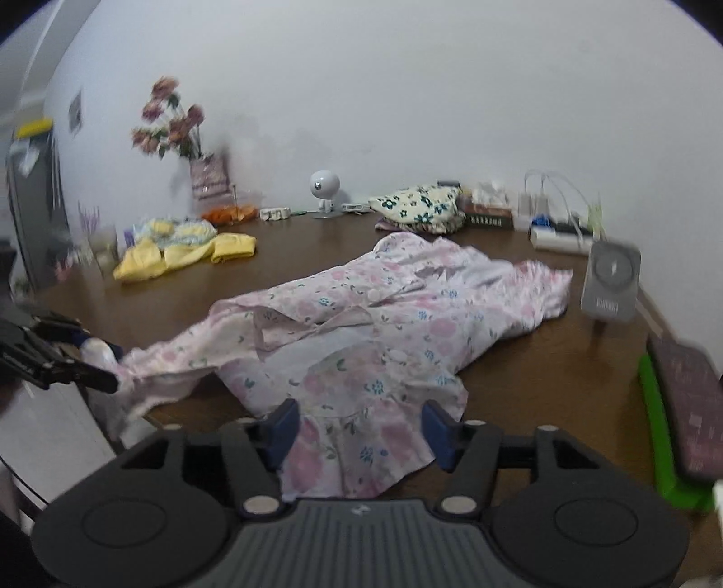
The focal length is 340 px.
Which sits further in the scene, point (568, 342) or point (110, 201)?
point (110, 201)

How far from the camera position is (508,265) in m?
0.409

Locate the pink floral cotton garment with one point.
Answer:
[384,317]

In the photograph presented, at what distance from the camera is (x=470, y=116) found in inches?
26.19

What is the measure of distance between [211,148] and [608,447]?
138.7 cm

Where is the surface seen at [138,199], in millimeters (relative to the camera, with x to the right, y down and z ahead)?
(-1229, -698, 1428)

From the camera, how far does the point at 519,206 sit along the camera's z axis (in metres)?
0.673

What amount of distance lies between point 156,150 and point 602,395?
1.348 m

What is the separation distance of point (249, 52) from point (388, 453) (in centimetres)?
123.2

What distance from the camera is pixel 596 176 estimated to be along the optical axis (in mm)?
585

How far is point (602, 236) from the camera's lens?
0.559 meters

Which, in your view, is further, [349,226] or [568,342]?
[349,226]

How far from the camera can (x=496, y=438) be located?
85 millimetres

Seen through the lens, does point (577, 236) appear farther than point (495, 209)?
No

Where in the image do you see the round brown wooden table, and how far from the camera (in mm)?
[565, 362], 264 mm

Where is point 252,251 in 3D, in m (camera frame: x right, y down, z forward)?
(-0.213, -0.145, 0.606)

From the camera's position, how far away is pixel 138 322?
1.308 feet

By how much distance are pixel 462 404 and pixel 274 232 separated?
2.267 feet

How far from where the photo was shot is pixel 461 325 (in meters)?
0.280
